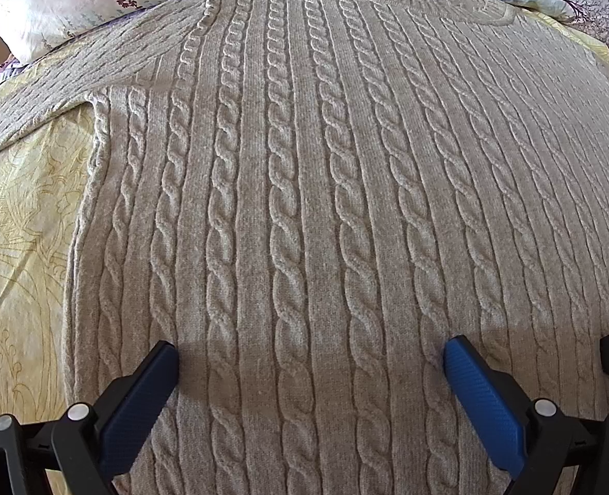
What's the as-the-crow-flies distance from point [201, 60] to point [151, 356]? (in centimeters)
around 17.4 cm

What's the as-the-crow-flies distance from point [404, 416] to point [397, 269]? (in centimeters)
around 5.4 cm

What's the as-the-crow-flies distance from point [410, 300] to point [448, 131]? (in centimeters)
around 9.2 cm

